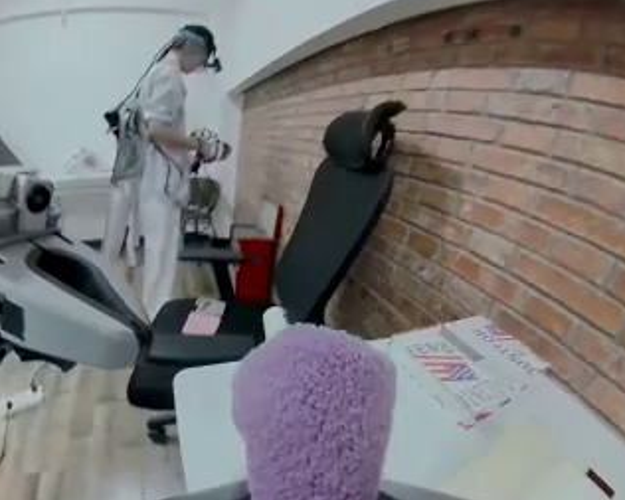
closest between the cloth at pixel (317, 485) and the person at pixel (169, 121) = cloth
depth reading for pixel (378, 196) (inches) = 23.2
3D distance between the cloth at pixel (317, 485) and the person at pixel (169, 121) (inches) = 60.9
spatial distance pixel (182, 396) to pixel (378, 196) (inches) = 19.1
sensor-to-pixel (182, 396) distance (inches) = 11.7
